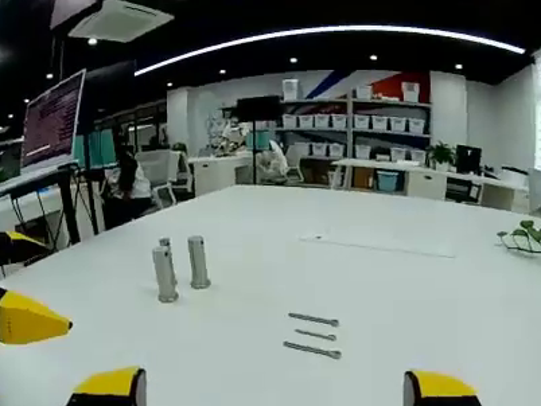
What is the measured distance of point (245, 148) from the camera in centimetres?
453.0

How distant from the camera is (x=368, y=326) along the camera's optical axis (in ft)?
0.881

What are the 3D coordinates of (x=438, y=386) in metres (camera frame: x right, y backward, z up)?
(0.085, -0.100, -0.086)

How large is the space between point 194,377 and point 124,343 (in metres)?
0.086

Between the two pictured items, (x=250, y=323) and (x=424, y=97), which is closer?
(x=250, y=323)

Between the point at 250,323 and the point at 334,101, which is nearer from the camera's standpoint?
the point at 250,323

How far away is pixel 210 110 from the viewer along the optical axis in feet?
20.132

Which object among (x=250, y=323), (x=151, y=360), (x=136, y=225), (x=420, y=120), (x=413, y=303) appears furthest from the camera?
(x=420, y=120)

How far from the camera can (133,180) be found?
2192mm

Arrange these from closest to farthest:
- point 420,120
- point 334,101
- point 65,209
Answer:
point 65,209
point 420,120
point 334,101

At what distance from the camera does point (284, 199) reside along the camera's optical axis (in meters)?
0.931

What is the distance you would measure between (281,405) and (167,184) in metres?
2.631

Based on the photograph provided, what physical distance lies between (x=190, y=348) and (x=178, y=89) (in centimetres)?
665.2

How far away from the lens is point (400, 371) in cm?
19.6

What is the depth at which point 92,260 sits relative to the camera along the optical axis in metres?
0.416

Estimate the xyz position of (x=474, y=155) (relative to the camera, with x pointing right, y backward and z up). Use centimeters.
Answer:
(263.4, -298.1, 73.5)

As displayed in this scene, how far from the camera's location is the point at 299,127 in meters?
5.500

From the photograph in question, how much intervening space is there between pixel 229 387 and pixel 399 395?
137mm

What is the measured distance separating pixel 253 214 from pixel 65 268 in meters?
0.464

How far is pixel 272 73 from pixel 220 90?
1234 millimetres

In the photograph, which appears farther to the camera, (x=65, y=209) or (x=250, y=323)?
(x=65, y=209)

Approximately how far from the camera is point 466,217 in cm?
82.7

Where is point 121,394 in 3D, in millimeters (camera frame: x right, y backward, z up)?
(-70, -97, -87)
